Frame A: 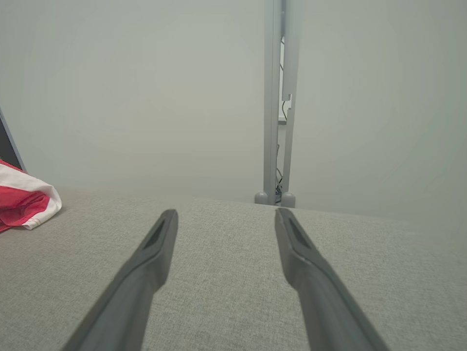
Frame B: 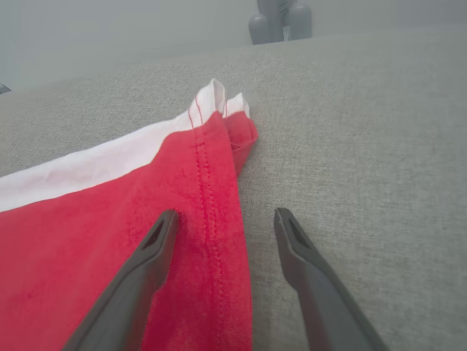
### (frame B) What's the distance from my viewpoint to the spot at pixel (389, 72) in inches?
6.6in.

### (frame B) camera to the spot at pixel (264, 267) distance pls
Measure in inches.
4.6in.

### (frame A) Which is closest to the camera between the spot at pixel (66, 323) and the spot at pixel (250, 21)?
The spot at pixel (66, 323).

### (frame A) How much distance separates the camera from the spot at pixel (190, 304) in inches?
7.8in.

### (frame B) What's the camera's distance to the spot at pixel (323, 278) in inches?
2.7in.

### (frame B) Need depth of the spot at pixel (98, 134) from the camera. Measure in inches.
8.2in.

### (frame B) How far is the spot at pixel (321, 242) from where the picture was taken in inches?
4.6in.

